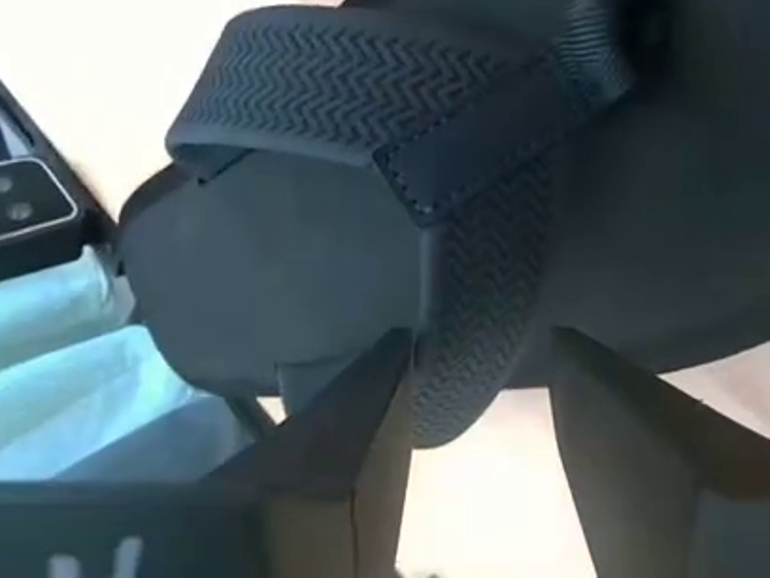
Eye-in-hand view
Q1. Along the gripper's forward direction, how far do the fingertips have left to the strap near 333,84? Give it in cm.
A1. 2.3 cm

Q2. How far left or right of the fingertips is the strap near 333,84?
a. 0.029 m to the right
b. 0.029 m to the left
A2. b. 0.029 m to the left

